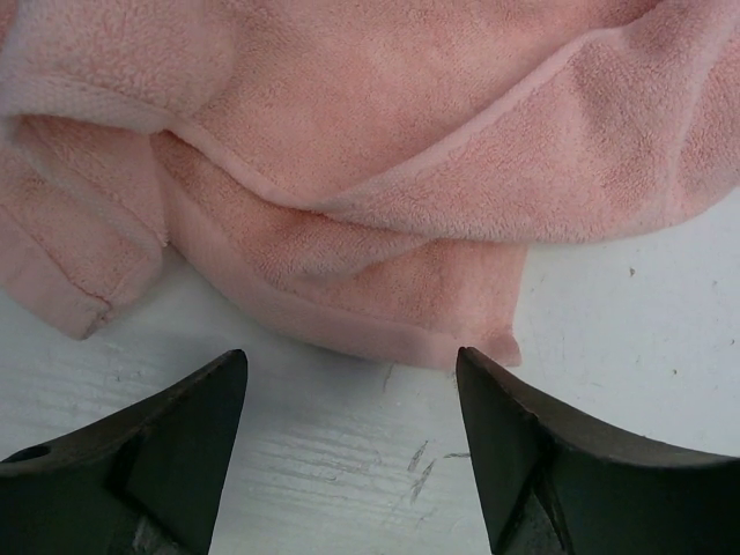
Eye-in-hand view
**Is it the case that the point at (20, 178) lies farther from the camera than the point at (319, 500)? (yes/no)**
no

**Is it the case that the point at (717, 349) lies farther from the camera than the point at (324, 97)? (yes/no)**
yes

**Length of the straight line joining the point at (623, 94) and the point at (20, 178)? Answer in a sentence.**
That's roughly 0.196 m.

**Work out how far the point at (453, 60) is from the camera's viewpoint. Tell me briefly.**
Around 0.159 m.

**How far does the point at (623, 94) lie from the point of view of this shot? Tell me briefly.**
Roughly 0.158 m.

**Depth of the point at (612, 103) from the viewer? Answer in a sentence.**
Its depth is about 0.159 m.

